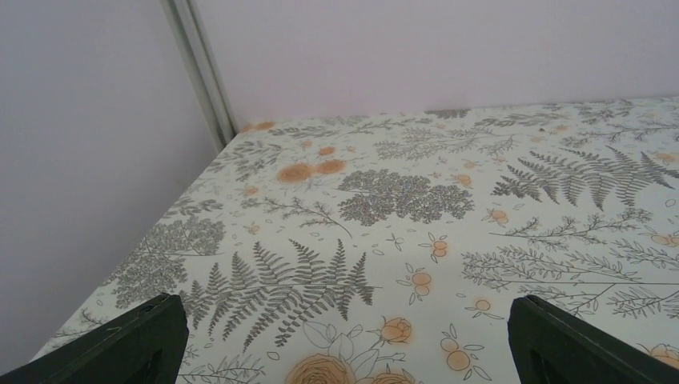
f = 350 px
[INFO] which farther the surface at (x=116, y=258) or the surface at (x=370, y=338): surface at (x=116, y=258)
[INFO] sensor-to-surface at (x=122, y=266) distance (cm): 29.8
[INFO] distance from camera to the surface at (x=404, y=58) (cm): 44.0
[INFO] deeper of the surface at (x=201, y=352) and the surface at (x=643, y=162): surface at (x=643, y=162)
